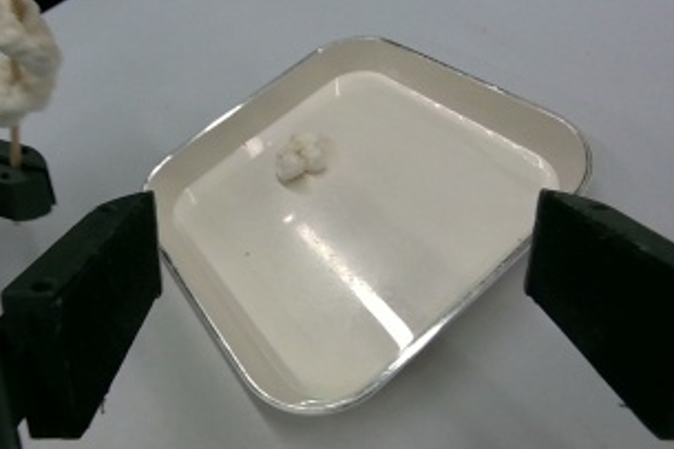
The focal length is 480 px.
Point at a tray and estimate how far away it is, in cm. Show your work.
Position in the image: (562, 140)
Opposite edges: (210, 330), (481, 83)
Size in pixels = sqrt((481 - 210)^2 + (330 - 83)^2) = 367 px
True size: about 15.0 cm
Depth = focal length * true size / size in pixels = 480 * 15.0 / 367 = 19.6 cm
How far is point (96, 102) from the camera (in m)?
0.33
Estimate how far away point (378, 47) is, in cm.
24.7
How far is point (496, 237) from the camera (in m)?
0.18
